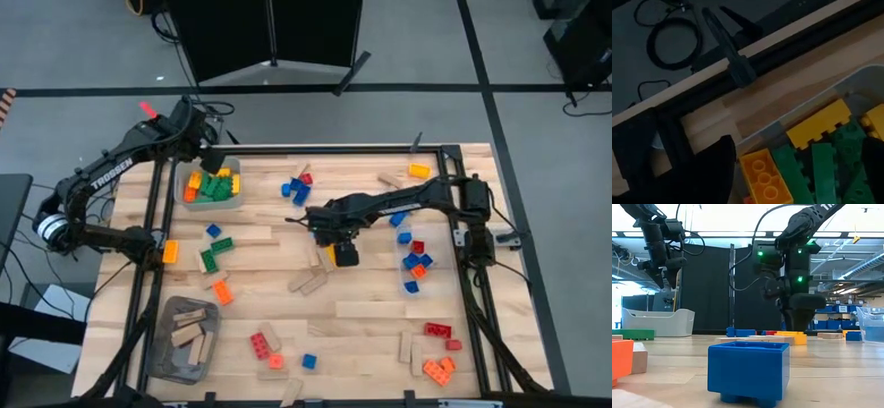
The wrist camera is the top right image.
does the gripper's pointing line pass within 25mm of the yellow brick at 818,122
Reply YES or NO.
Answer:
NO.
Should you shift left or right to be lined up with the orange-yellow brick at 765,183?
Answer:
left
